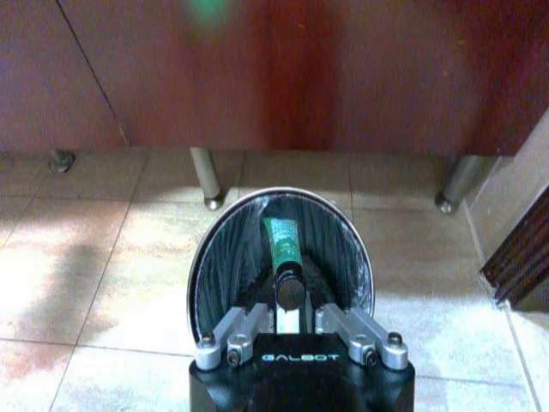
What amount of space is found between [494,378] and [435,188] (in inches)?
15.39

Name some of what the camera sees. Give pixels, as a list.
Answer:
- dark cabinet (257, 77)
- trash bin (214, 258)
- green tube (281, 243)

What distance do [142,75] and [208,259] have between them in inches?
11.54

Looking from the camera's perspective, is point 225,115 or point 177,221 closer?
point 225,115

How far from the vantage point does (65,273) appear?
0.740 m

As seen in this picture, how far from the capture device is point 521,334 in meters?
0.605

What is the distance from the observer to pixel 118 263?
74.7cm

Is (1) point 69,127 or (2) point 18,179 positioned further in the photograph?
(2) point 18,179

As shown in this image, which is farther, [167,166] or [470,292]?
[167,166]

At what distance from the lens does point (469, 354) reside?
59.1cm

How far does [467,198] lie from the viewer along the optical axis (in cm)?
75.5

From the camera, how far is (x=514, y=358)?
587mm

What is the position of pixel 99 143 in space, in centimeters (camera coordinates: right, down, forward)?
(-39.8, -11.7, 62.2)

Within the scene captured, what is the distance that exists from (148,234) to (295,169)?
17.83 inches

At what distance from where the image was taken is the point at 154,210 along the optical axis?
0.827 meters

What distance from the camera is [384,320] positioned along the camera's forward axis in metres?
0.635

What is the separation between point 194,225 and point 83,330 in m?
0.320

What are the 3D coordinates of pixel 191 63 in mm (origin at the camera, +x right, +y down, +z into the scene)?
(-150, -198, 489)
